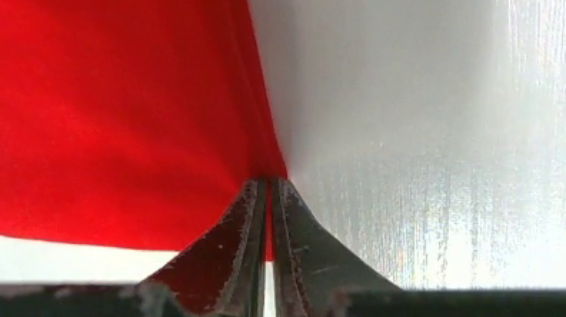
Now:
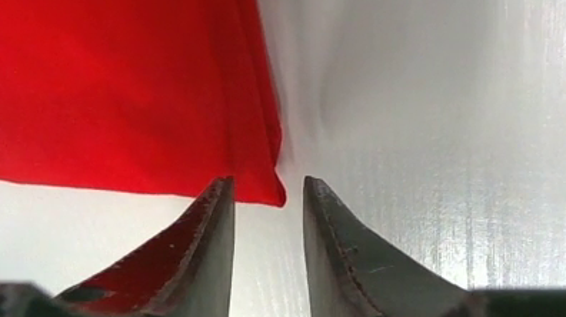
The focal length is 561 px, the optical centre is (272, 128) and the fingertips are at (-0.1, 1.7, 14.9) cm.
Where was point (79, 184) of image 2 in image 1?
[75, 240]
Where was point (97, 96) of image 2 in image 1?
[92, 160]
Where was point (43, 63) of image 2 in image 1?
[34, 127]
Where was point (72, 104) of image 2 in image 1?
[68, 166]
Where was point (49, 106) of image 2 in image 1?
[41, 168]
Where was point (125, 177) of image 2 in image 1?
[122, 234]
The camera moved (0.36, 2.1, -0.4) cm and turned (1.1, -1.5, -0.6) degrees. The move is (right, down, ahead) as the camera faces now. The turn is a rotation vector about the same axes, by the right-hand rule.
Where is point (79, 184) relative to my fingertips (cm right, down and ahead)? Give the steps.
Same point in image 1: (75, 240)
Lens distortion: small
Corrected for the turn = (75, 240) rotated by (-1.1, 1.5, 0.6) degrees = (89, 248)
Shift in y = 248 - 184 = 64 px
Pixels from centre = 248 - 128 = 120 px
Depth = (focal length × move down - pixels from centre × move ahead) / shift = (561 × 2.1 - 120 × (-0.4)) / 64 = (1178.1 - (-48)) / 64 = 1226.1 / 64 = 19.2 cm
Right of the camera = (x - centre x) × depth / focal length = (79 - 272) × 19.2 / 561 = -6.6 cm
Down from the camera = (y - centre y) × depth / focal length = (184 - 128) × 19.2 / 561 = 1.9 cm
From the fingertips = (right, down, depth) - fingertips = (-6.6, 1.9, 19.2) - (-0.1, 1.7, 14.9) = (-6.5, 0.2, 4.3) cm
Between the fingers? no
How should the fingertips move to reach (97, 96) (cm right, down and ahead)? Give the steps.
Same point in image 1: (92, 160)
Lens distortion: small
Corrected for the turn = (92, 160) rotated by (-1.1, 1.5, 0.6) degrees = (107, 169)
Shift in y = 169 - 96 = 73 px
Pixels from centre = 169 - 128 = 41 px
Depth = (focal length × move down - pixels from centre × move ahead) / shift = (561 × 2.1 - 41 × (-0.4)) / 73 = (1178.1 - (-16.4)) / 73 = 1194.5 / 73 = 16.4 cm
Right of the camera = (x - centre x) × depth / focal length = (97 - 272) × 16.4 / 561 = -5.1 cm
Down from the camera = (y - centre y) × depth / focal length = (96 - 128) × 16.4 / 561 = -0.9 cm
From the fingertips = (right, down, depth) - fingertips = (-5.1, -0.9, 16.4) - (-0.1, 1.7, 14.9) = (-5.0, -2.6, 1.5) cm
Between the fingers? no
